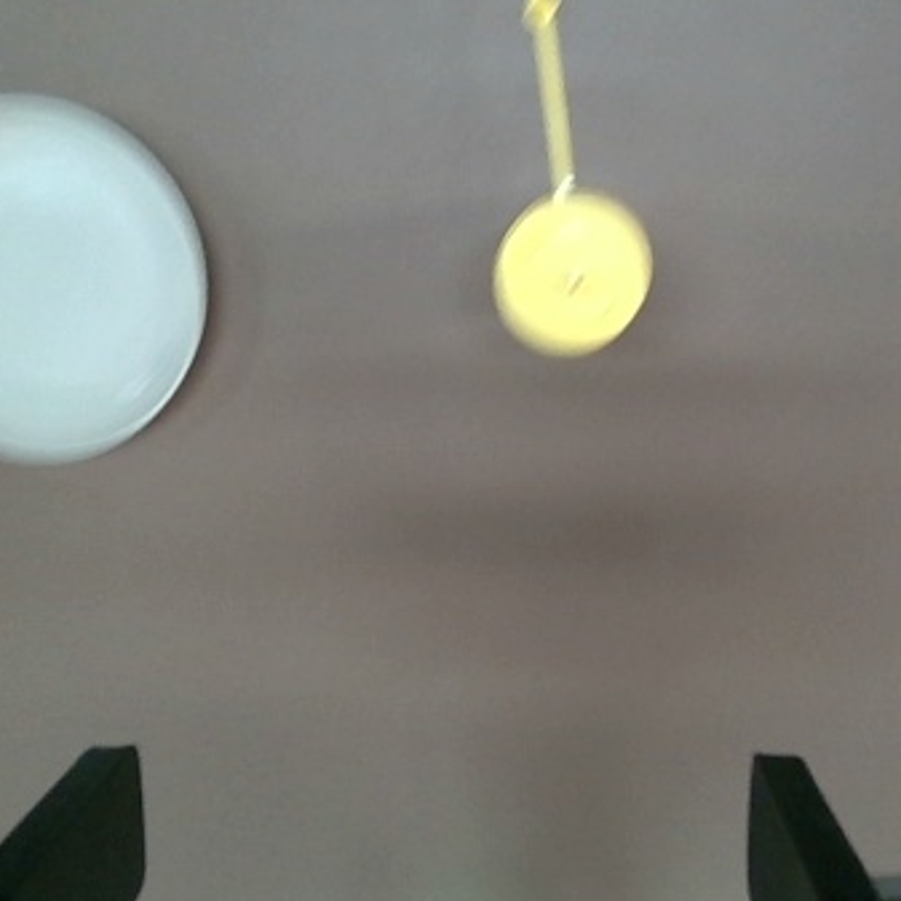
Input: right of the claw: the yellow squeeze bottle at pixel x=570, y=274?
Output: yes
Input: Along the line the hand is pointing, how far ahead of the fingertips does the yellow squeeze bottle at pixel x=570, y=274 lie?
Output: 26.4 cm
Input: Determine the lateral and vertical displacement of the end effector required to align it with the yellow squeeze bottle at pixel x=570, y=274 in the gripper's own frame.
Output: right by 3.3 cm, then up by 8.2 cm
